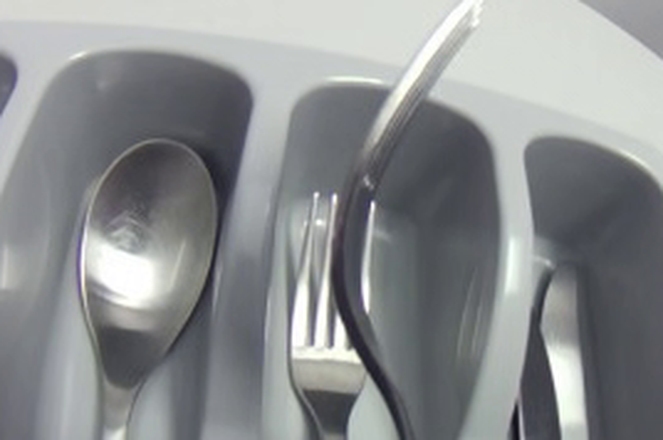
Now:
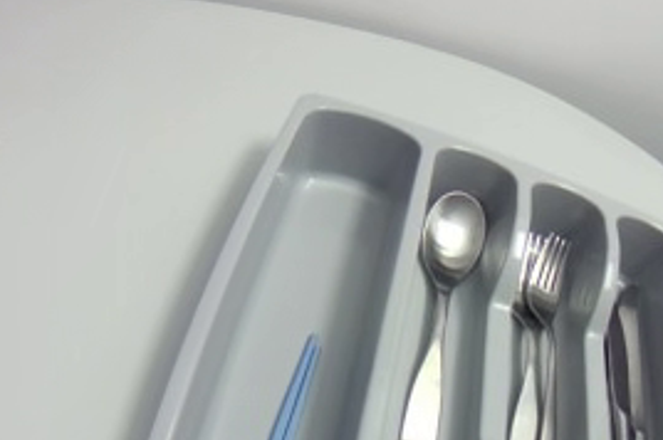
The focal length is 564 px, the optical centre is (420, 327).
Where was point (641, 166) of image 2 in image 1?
[571, 21]
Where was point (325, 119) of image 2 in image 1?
out of view
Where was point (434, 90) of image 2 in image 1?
out of view
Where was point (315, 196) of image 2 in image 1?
out of view
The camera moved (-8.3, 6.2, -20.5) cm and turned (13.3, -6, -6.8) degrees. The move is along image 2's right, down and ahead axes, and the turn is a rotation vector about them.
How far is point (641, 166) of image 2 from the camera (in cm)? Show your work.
In image 1: (571, 21)
Lens distortion: too large to triangulate
Depth by eye ≈ 53.5 cm
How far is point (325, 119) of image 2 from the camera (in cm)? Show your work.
In image 1: out of view, so can't triangulate
Depth by eye ≈ 33.2 cm
